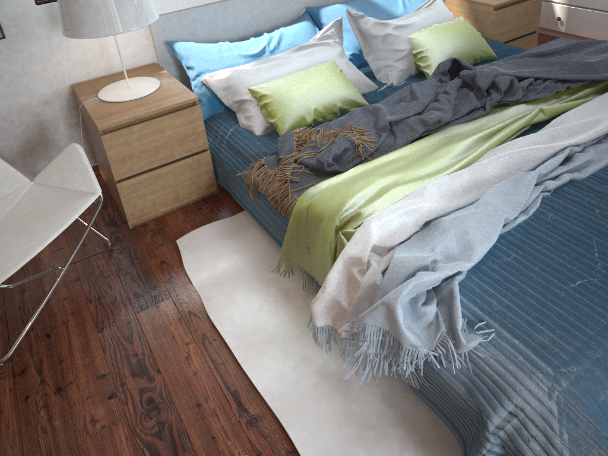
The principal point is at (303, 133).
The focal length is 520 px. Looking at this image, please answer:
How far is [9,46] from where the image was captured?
2.35 meters

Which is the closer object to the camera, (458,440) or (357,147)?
(458,440)

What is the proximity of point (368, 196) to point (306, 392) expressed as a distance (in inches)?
24.0

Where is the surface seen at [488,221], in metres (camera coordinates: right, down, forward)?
(0.54, 0.26, 1.52)

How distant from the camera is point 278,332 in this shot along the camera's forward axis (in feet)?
5.58

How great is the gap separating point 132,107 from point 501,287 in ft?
5.19

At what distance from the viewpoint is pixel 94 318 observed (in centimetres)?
185

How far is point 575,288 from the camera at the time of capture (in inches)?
53.9

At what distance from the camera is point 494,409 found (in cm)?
117

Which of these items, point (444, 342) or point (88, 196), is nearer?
point (444, 342)

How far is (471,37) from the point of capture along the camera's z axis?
2.75m

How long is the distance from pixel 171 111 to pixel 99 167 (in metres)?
0.73

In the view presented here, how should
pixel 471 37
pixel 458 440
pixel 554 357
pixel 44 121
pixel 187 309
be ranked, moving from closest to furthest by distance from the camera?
pixel 554 357 → pixel 458 440 → pixel 187 309 → pixel 44 121 → pixel 471 37

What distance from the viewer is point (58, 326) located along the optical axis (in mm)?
1836

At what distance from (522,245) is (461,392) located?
494mm

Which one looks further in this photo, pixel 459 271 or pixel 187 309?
pixel 187 309

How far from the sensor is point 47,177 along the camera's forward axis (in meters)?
2.09

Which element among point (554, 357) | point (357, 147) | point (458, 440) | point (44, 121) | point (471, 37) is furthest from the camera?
point (471, 37)

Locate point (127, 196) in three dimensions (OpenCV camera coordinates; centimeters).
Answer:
(-76, 27, 222)

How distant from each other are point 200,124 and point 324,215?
86 cm

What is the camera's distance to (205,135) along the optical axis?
2.31 metres

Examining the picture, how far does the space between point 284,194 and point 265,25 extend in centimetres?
133

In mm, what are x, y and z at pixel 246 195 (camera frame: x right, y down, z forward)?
(-239, 258, 2165)
